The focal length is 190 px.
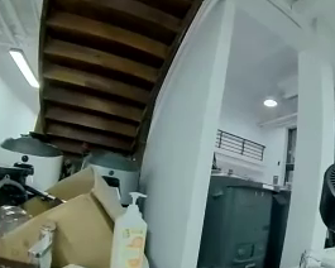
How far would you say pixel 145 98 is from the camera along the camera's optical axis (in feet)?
7.42

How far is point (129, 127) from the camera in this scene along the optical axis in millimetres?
2610

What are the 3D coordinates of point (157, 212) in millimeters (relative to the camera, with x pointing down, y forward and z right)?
(654, 1523, -104)

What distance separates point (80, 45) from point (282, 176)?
6658 millimetres

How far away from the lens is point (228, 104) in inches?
239.71

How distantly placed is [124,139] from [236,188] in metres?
1.97

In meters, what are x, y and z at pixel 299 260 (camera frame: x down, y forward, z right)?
(0.879, 0.929, 0.908)

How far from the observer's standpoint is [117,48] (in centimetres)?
196.0

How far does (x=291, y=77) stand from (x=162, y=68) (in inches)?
158.65

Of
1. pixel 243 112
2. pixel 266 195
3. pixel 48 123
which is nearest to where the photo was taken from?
pixel 266 195

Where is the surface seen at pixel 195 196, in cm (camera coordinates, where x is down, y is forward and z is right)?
(33.5, 98.1, 14.3)

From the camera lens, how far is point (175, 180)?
4.259ft

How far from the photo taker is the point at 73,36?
1.85 m

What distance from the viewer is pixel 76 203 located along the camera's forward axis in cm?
59.5

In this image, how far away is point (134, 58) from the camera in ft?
6.69

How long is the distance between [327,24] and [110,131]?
8.961 feet

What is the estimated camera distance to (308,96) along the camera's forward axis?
1347 millimetres

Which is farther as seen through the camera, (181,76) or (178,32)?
(181,76)

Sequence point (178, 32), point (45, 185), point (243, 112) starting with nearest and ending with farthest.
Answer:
1. point (45, 185)
2. point (178, 32)
3. point (243, 112)

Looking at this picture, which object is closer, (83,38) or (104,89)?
(83,38)

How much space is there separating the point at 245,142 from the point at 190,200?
214.33 inches

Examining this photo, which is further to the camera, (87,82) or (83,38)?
(87,82)

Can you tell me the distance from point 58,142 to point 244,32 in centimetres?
372.4
